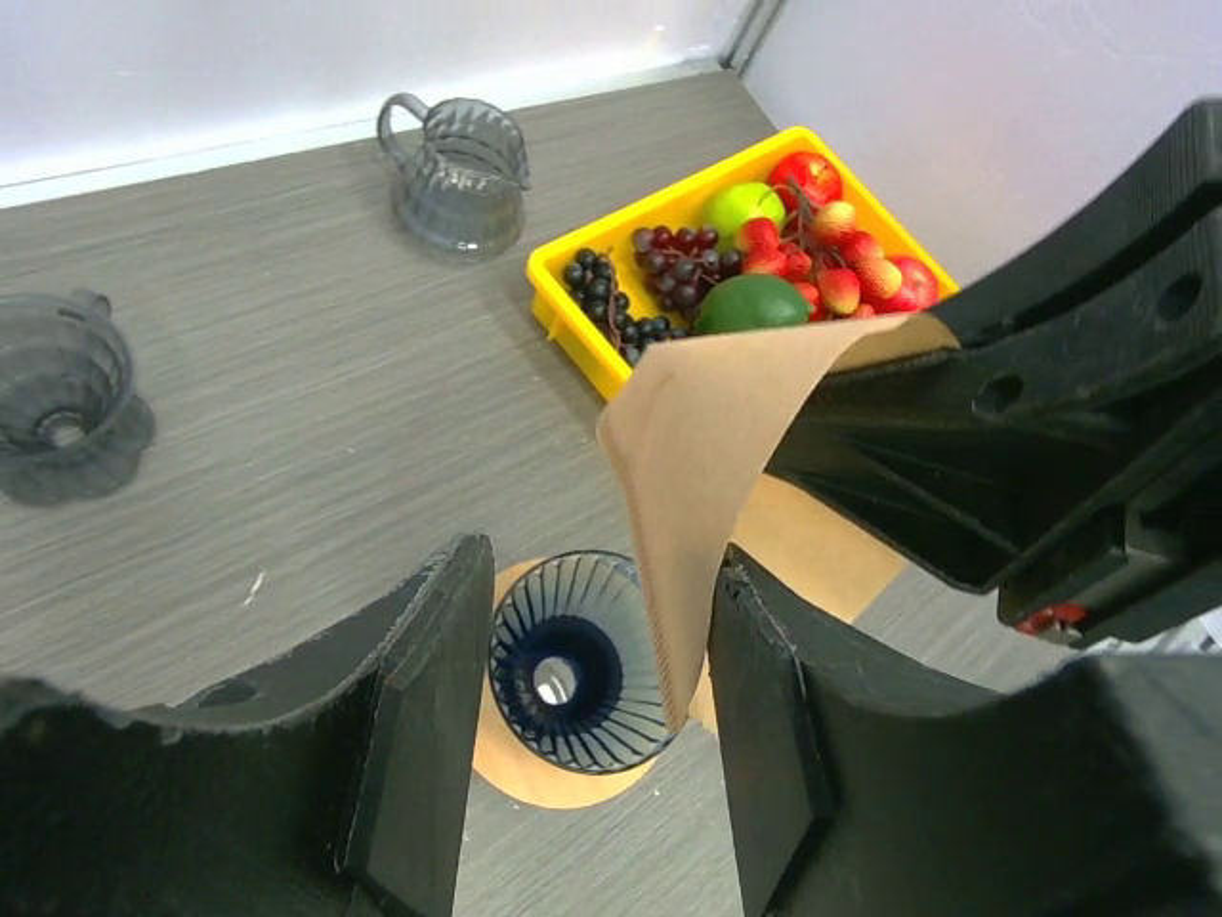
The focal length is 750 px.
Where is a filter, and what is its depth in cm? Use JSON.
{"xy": [575, 686], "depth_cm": 38.5}
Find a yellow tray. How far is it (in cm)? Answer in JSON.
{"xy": [676, 205], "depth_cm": 66.4}
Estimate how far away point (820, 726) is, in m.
0.07
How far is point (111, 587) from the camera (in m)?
0.45
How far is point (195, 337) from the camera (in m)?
0.53
